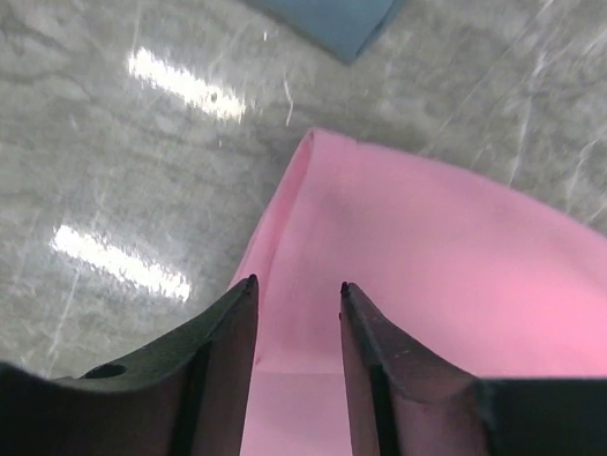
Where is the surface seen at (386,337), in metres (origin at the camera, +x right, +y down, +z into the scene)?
(0.017, 0.023, 0.095)

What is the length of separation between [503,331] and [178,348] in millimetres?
176

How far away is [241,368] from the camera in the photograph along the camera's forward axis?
0.12 metres

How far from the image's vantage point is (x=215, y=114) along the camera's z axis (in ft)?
0.62

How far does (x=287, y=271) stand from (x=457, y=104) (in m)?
0.11

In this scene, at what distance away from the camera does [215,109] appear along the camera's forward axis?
0.19 meters

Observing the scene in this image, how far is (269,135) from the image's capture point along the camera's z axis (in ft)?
0.63

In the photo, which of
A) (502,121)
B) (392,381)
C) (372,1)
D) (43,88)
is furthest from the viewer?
(502,121)

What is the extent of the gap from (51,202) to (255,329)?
10.8 centimetres

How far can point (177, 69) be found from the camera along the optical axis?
7.27 inches

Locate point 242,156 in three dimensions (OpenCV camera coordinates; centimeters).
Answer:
(-2.6, -3.0, 19.4)

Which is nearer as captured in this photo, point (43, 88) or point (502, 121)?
point (43, 88)

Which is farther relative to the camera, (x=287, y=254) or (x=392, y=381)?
(x=287, y=254)

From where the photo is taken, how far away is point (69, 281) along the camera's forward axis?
196 mm

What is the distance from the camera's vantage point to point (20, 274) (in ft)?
0.63

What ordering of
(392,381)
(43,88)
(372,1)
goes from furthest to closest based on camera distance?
(43,88), (372,1), (392,381)

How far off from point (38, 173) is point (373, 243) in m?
0.14

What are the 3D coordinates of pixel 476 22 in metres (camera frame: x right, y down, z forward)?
(0.074, -0.089, 0.193)

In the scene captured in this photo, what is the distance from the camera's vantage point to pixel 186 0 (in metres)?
0.18

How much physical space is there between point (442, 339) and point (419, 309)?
2.0 cm

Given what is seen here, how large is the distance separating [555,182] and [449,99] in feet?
0.22

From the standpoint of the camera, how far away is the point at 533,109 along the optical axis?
203 mm
